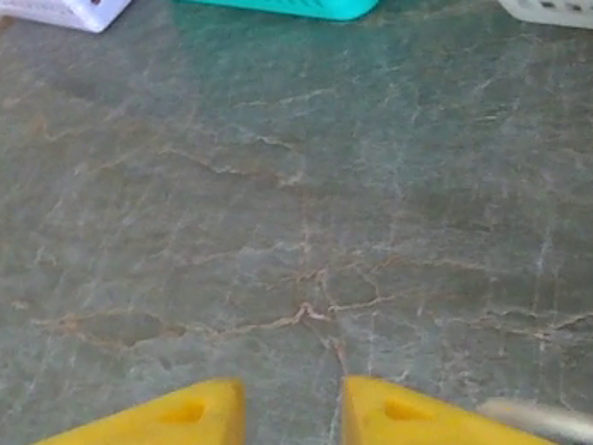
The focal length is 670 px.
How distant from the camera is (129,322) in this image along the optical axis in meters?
0.30

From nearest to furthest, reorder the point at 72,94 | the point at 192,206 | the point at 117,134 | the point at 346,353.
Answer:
the point at 346,353 → the point at 192,206 → the point at 117,134 → the point at 72,94

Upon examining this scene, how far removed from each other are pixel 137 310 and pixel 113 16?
0.859 feet

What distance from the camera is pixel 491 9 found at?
0.30 metres

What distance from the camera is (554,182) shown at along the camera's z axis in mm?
237

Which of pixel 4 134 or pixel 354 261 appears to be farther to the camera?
pixel 4 134

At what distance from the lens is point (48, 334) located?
31.7 cm

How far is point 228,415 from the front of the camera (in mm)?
81

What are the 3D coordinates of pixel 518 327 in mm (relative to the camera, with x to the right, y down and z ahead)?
(70, 33, 215)

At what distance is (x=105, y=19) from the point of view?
0.47 m

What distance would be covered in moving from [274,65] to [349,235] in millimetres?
128

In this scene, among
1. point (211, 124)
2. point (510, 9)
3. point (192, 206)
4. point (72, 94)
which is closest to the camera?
point (510, 9)

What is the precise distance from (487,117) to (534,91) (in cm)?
2.1

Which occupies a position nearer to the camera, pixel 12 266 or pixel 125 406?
pixel 125 406

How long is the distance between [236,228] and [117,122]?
14.1 cm

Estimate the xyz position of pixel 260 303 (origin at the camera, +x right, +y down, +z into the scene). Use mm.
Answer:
(-14, 31, 269)

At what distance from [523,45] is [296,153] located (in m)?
0.11

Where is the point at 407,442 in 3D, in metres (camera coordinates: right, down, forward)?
(0.012, 0.023, 0.074)

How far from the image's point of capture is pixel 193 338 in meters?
0.28

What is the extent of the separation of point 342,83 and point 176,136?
9.8 centimetres

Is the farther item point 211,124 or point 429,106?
point 211,124

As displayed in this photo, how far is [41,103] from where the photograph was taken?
0.46 m

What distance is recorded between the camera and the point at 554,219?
0.23m
